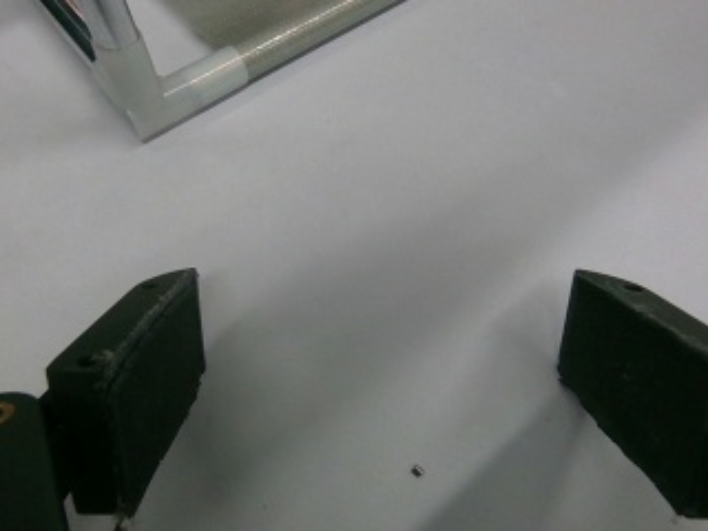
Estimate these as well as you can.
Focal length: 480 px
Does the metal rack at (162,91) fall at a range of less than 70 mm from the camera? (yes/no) no
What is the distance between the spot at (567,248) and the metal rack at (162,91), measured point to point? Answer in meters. approximately 0.118 m
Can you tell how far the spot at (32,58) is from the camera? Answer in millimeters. approximately 157 mm
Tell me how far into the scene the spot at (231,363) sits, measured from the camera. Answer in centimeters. approximately 11.1 cm
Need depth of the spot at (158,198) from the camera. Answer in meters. approximately 0.132 m
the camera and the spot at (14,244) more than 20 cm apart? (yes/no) no
